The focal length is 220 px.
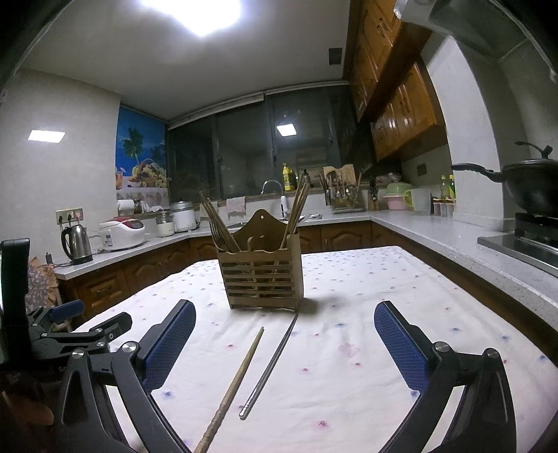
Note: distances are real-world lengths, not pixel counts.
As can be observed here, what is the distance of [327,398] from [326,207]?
1.85 metres

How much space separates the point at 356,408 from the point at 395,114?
158.2cm

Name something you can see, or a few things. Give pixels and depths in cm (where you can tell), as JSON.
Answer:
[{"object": "slatted wooden utensil holder", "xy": [262, 279], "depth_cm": 37.7}, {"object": "wok", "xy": [530, 188]}, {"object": "wooden chopstick", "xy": [234, 387], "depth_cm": 19.4}, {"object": "metal chopstick", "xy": [270, 366], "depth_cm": 23.0}]

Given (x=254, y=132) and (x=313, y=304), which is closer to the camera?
(x=313, y=304)

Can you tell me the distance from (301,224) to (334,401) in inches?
52.54

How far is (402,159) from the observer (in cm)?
166.9

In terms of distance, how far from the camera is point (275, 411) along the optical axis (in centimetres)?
15.8

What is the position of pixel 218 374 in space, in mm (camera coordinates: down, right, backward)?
(165, -80, -216)

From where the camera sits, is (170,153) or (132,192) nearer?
(132,192)

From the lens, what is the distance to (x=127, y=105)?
1508 mm

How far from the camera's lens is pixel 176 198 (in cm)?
240.5

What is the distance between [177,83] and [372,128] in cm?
197.5

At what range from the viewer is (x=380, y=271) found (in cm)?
48.8

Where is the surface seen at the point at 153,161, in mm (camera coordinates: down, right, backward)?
(-904, -1515, -2047)

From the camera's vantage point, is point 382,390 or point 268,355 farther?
point 268,355

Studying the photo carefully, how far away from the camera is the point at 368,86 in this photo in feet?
3.98

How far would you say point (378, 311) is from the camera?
0.337 feet

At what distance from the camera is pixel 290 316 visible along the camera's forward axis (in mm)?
351
